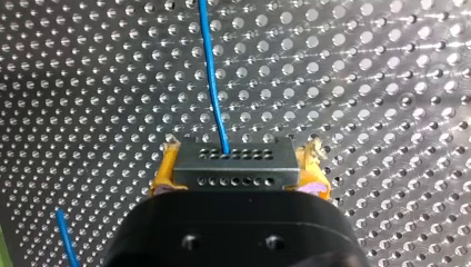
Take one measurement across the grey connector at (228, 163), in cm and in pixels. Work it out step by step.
Real span ~ 4.4 cm
Edges: (174, 163), (297, 163)
Span in pixels = 297 - 174 = 123 px
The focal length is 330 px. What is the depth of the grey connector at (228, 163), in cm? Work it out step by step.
Distance = focal length * real span / span in pixels = 330 * 4.4 / 123 = 11.8 cm
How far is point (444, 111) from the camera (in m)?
0.254
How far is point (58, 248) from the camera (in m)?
0.436
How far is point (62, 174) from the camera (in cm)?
38.9
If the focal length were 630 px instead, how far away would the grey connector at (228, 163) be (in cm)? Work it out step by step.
Distance = focal length * real span / span in pixels = 630 * 4.4 / 123 = 22.5 cm
